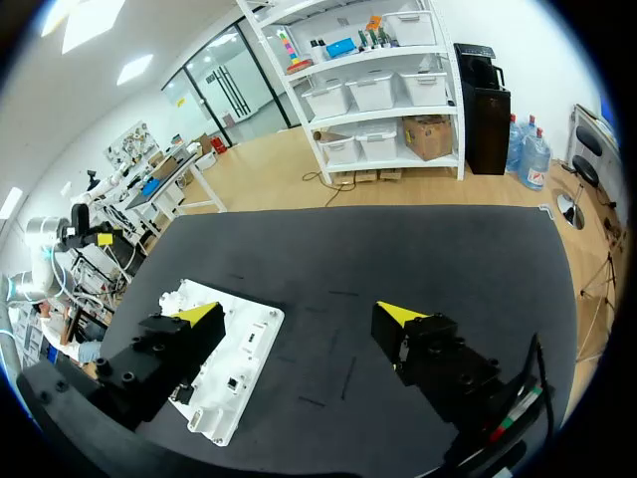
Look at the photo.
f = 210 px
- What distance separates the point at [377, 243] from the camera? Reply in plain English.
- The distance between the camera and the point at [377, 243] comes out to 13 inches.
- Give me the depth of the point at [249, 138]. Reply in plain English.
- The camera sees the point at [249, 138] at a depth of 139 inches.
- Depth check: is the point at [208, 81] in front of the point at [217, 134] from the camera's point of view?
- yes
